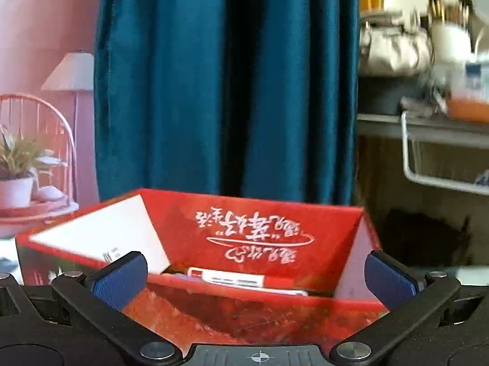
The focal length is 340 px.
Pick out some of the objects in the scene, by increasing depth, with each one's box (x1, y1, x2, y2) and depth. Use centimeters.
1. red cardboard box: [16, 189, 386, 351]; 39.3 cm
2. beige bag: [359, 11, 432, 77]; 58.1 cm

